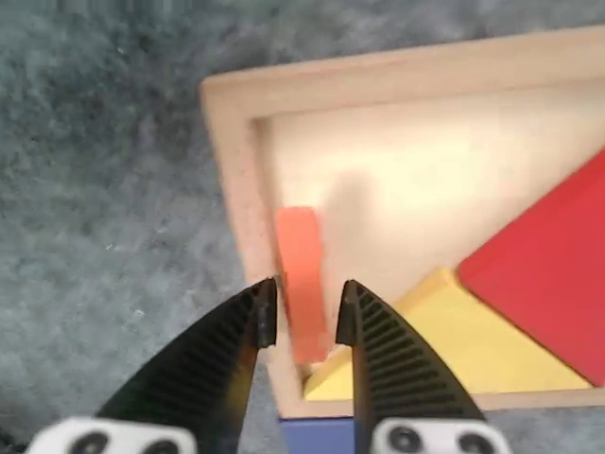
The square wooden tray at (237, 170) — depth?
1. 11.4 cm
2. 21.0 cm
1
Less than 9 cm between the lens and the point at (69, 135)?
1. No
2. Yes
1
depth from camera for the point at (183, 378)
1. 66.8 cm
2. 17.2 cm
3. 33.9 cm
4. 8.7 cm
4
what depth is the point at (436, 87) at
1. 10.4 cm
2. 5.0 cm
1
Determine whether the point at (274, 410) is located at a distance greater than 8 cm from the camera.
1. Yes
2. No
1
